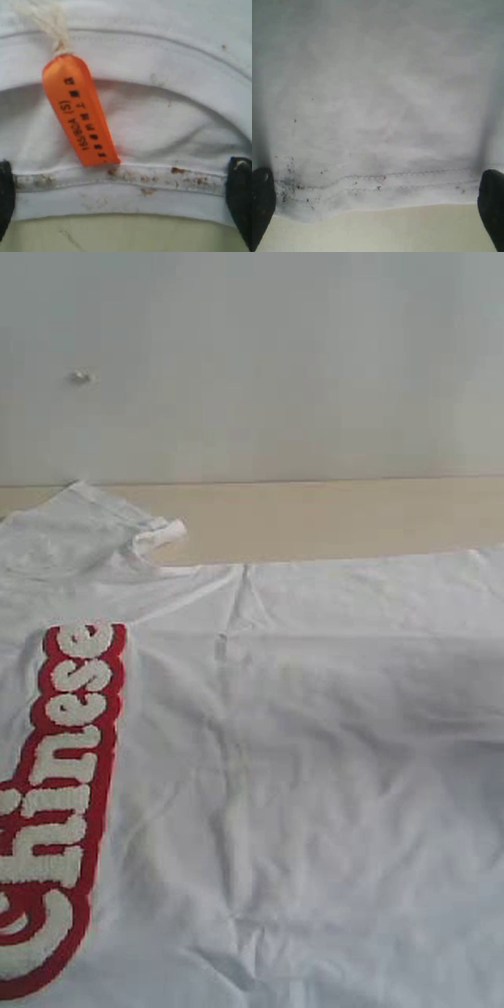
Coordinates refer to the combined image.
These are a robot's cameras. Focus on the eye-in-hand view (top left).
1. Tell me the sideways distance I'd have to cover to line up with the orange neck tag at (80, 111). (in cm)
left: 1.3 cm
